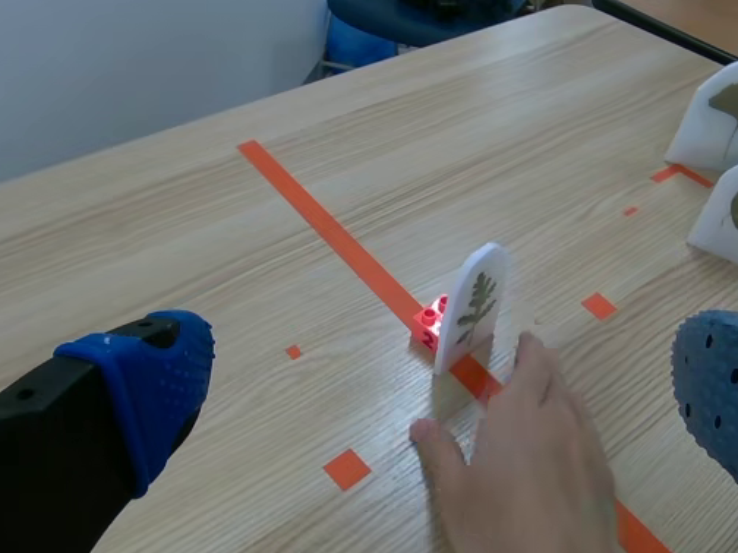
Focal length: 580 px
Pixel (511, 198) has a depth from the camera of 0.488m.
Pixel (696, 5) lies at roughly 0.804m from the camera.
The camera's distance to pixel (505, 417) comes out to 0.285m.
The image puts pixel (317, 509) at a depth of 0.303m.
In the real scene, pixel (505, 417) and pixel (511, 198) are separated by 0.251m, point to point.
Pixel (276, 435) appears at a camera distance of 0.334m.
